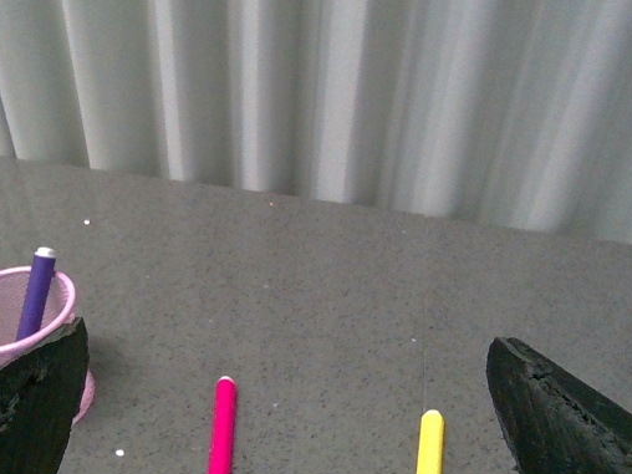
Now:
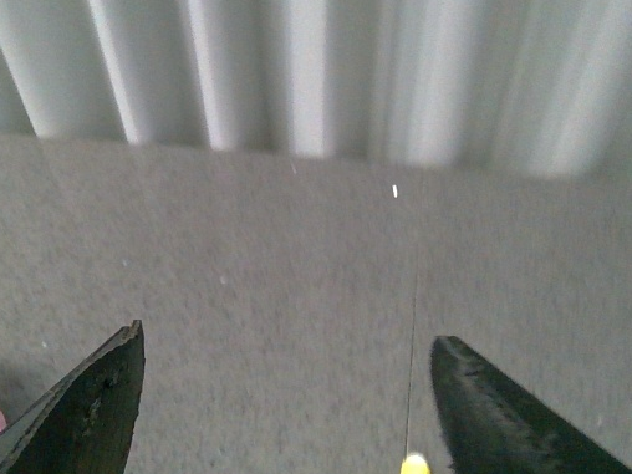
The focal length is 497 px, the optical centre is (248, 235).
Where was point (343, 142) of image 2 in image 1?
[360, 191]
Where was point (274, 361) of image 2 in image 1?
[313, 345]
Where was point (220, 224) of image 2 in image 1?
[260, 246]
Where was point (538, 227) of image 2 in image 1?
[519, 264]
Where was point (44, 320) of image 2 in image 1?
[115, 306]
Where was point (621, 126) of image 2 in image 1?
[583, 193]
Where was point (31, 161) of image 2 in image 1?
[88, 187]
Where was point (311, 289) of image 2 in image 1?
[340, 297]
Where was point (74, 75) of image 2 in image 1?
[135, 118]
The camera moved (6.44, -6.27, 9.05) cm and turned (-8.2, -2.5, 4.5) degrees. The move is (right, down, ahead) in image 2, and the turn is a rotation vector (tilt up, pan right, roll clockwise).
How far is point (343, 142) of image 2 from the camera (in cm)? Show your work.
Match in image 1: (360, 191)
Lens distortion: small
Without the rotation = (360, 191) rotated by (8.2, 2.5, -4.5) degrees = (379, 107)
Parallax in x = 379 − 343 = 36 px
Pixels from centre = 379 − 248 = 131 px
Depth = (focal length × move right − pixels from centre × move ahead) / parallax = (497 × 6.44 − 131 × 9.05) / 36 = (3200.68 − 1185.55) / 36 = 2015.13 / 36 = 56.0 cm
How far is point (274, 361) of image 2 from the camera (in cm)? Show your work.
Match in image 1: (313, 345)
Lens distortion: small
Without the rotation = (313, 345) rotated by (8.2, 2.5, -4.5) degrees = (339, 267)
Parallax in y = 267 − 361 = -94 px
Pixels from centre = 267 − 235 = 32 px
Depth = (focal length × move down − pixels from centre × move ahead) / parallax = (497 × (-6.27) − 32 × 9.05) / (-94) = (-3116.19 − 289.6) / (-94) = -3405.79 / (-94) = 36.2 cm
